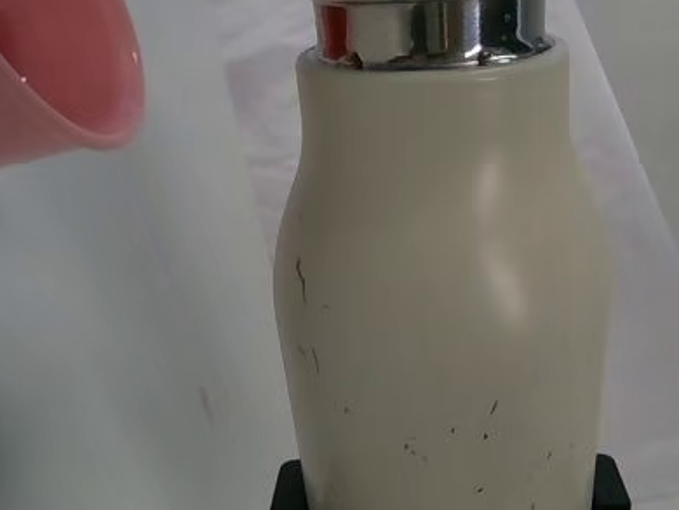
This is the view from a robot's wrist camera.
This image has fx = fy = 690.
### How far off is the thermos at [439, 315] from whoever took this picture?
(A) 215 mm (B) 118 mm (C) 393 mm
B

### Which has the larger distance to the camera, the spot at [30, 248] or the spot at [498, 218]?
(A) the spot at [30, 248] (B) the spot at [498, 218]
A

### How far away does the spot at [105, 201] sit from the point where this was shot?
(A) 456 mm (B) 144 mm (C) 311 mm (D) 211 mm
C

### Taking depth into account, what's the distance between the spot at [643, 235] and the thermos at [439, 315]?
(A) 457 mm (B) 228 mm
A

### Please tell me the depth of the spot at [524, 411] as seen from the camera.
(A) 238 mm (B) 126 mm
B

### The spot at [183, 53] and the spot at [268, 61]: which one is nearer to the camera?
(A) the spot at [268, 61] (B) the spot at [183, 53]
B

